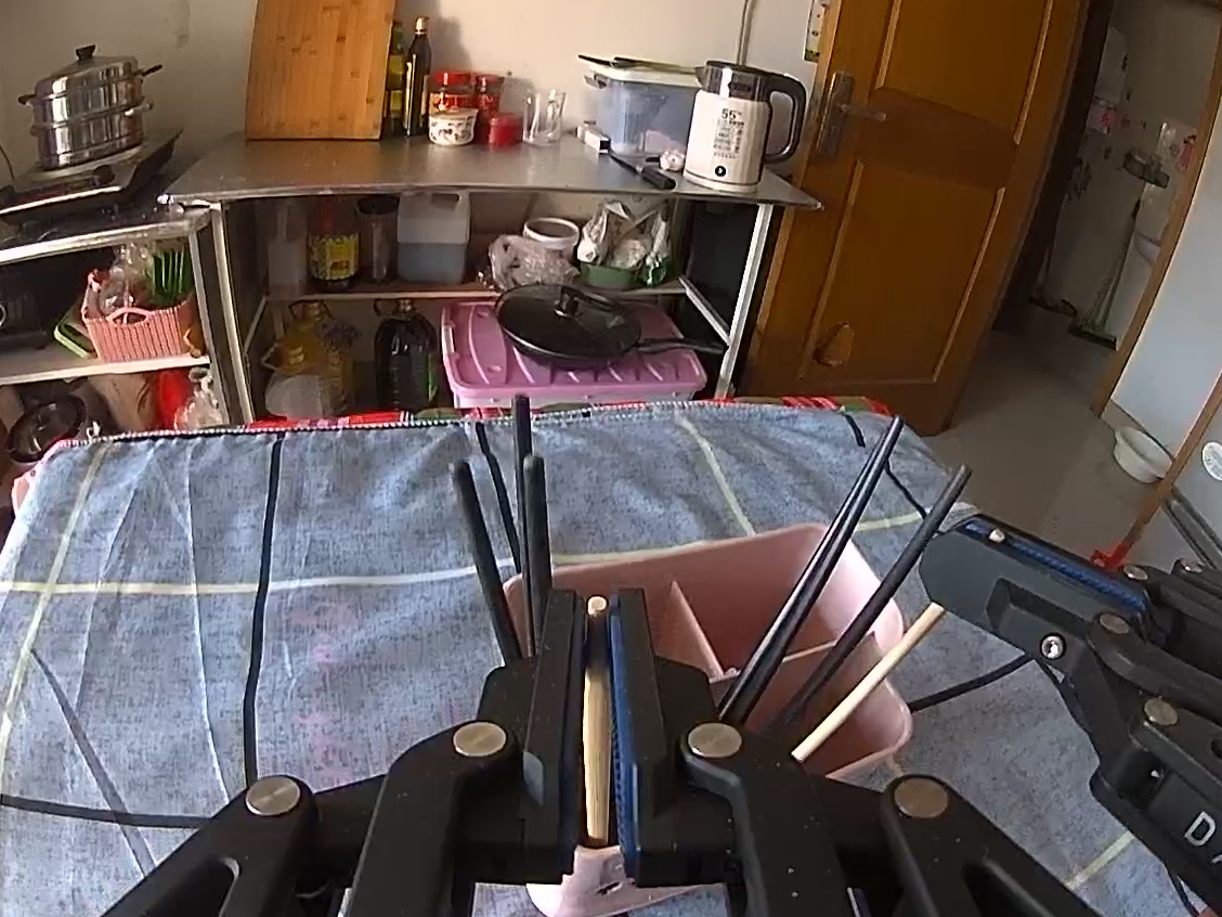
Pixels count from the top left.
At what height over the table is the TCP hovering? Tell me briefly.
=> The tips are 21.0 centimetres up.
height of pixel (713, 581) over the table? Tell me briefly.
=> It's 11.8 centimetres up.
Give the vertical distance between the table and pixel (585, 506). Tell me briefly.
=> Its height is 0.0 centimetres.
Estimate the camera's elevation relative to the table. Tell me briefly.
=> It's 31.6 centimetres up.
